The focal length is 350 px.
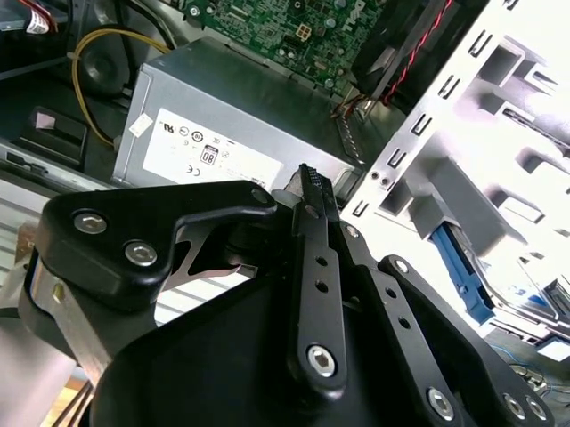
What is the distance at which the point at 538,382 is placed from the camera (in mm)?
1851

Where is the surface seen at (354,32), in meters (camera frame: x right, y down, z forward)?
(0.061, -0.153, 0.299)

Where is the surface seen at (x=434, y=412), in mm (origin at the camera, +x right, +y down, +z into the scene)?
(26, 35, 61)

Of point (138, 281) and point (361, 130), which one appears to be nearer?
point (138, 281)

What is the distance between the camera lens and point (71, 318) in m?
0.072

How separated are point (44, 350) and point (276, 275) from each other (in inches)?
16.39

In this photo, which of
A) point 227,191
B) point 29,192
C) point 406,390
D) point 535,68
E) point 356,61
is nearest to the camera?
point 406,390

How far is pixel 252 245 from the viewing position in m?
0.110

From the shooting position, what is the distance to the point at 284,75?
1.073ft

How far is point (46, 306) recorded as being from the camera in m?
0.080

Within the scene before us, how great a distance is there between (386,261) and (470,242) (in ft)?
0.656

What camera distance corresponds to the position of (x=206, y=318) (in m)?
0.070

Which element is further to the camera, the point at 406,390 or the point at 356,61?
the point at 356,61

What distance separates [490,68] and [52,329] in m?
0.355

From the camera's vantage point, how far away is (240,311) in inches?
2.97

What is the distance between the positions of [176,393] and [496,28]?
19.0 cm

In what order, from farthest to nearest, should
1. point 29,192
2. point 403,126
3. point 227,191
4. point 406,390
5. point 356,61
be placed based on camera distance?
1. point 356,61
2. point 29,192
3. point 403,126
4. point 227,191
5. point 406,390

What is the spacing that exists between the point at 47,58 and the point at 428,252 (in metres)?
0.447

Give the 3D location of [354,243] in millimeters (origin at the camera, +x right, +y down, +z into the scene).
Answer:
(23, 10, 116)

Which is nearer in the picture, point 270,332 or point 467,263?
point 270,332

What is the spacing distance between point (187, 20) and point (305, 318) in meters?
0.317

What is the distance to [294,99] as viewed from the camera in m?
0.278

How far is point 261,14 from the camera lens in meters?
0.295
